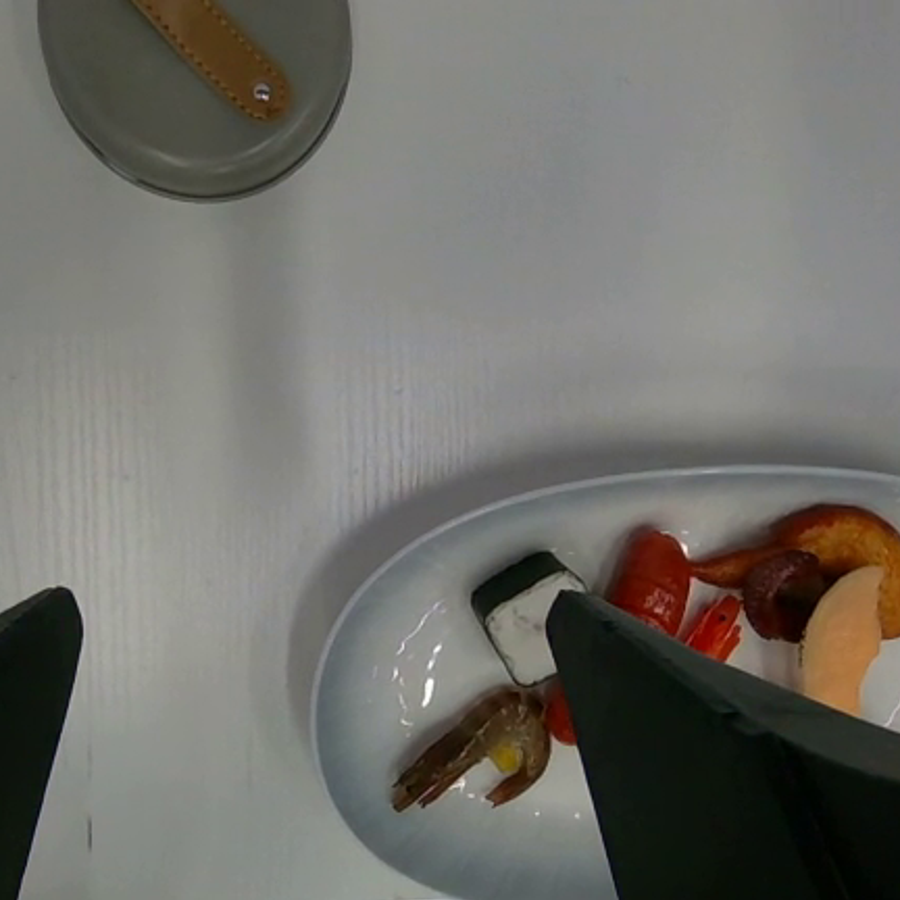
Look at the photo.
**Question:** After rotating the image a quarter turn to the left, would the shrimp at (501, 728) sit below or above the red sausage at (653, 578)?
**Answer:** below

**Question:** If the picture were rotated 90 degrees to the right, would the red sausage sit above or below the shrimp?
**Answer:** below

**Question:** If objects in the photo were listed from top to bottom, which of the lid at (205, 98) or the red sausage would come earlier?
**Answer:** the lid

